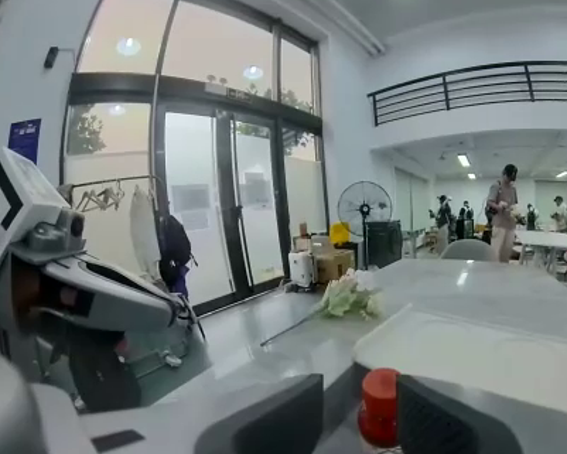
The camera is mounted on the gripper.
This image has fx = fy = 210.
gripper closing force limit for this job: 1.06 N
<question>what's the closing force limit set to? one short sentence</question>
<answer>the closing force limit is 1.06 N.</answer>
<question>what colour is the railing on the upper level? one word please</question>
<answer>black</answer>
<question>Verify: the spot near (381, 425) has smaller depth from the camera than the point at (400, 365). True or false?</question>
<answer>True.</answer>
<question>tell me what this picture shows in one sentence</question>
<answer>it's a wide view of a bright room with a pale table in front of the gripper, a flower lying on it, tall glass doors, a big standing fan and some people in the background.</answer>
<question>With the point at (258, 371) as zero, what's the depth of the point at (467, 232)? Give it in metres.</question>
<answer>Around 3.71 m.</answer>
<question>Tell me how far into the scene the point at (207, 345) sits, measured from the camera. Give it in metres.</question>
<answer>Around 1.81 m.</answer>
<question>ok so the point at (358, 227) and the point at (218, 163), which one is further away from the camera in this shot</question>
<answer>The point at (358, 227).</answer>
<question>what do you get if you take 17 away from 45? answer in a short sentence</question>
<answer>45 minus 17 is 28.</answer>
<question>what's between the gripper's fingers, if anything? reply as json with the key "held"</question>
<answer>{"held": "a small red cylindrical object"}</answer>
